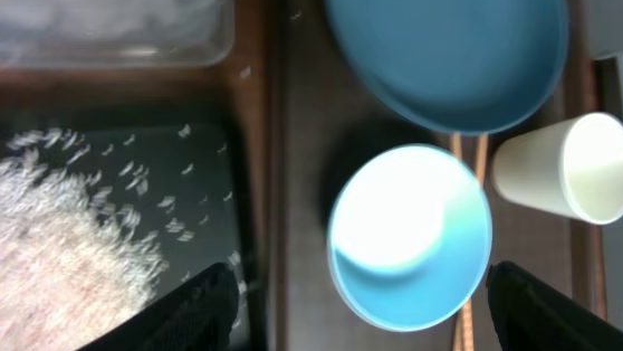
Prompt: Moving sideways at a steady speed, the cup would exit the picture slowest by heading which way, right or left?
1: right
2: left
Response: 2

Prompt: Would the cup survive a crop that discards the right half of the image?
1: yes
2: no
Response: 2

Prompt: Which direction, right or left, would a camera pan that heads toward the light-blue bowl at x=405, y=296?
1: left
2: right
Response: 2

